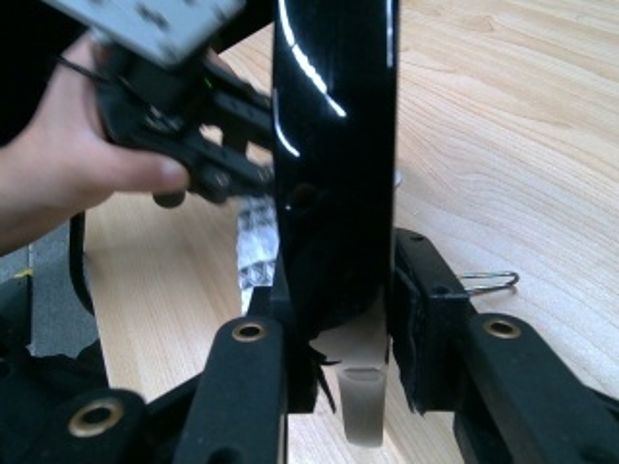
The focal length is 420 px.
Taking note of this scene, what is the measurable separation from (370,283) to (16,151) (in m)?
0.244

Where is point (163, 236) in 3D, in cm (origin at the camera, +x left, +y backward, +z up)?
(12.0, -34.9, -0.4)

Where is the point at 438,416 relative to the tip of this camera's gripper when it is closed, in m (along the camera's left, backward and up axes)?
(-0.052, -0.091, -0.083)

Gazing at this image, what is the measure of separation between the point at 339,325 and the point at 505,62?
1.144 ft

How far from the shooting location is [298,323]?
0.076 meters

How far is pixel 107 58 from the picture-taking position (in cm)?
19.9

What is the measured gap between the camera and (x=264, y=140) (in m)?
0.248

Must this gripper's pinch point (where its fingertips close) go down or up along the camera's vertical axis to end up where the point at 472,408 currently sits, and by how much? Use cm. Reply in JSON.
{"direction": "down", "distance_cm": 2.4}

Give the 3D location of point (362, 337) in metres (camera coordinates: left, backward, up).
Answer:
(-0.010, -0.078, -0.020)

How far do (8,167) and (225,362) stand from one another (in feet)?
0.792

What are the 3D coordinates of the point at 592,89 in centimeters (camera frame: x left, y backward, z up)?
(-20.4, -29.7, 10.3)

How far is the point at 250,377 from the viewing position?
2.38 inches

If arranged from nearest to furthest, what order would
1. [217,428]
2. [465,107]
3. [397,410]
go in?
[217,428] → [397,410] → [465,107]

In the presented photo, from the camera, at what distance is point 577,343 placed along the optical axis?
203 mm

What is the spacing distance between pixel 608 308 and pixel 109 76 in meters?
0.273

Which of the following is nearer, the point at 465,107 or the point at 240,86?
the point at 240,86

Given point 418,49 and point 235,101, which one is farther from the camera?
point 418,49

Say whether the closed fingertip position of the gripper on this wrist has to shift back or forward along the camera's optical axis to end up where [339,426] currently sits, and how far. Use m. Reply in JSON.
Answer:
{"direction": "forward", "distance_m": 0.102}

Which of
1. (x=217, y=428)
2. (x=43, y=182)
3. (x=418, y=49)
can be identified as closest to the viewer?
(x=217, y=428)

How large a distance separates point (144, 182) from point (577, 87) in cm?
30.5

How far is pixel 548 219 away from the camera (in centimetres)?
24.7

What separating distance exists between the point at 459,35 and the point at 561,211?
22.3 centimetres

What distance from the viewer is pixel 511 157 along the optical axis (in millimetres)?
283

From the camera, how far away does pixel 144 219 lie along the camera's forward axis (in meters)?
0.371

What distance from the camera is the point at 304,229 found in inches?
2.63

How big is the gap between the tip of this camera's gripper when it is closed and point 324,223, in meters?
0.047
